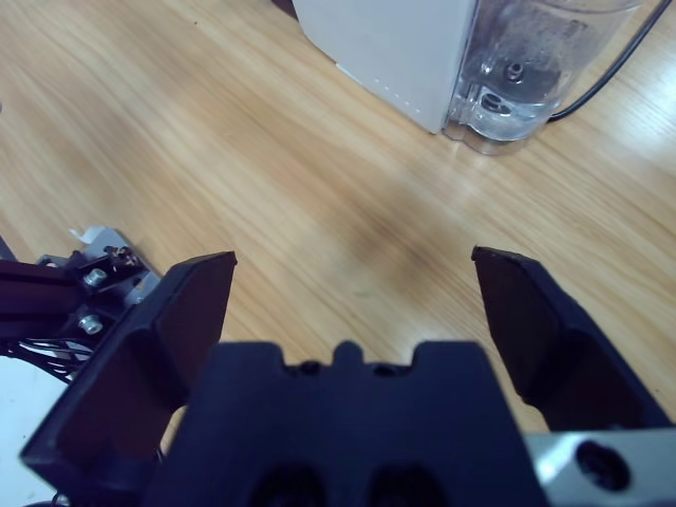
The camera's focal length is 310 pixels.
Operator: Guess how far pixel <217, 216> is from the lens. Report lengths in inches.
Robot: 11.9
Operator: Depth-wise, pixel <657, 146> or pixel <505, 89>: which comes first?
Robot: pixel <505, 89>
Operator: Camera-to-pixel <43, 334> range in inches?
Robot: 9.4
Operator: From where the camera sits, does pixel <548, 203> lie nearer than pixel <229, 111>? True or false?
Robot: True
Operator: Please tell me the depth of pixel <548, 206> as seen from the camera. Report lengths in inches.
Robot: 10.3
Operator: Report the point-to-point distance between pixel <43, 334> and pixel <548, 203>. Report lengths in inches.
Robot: 16.5
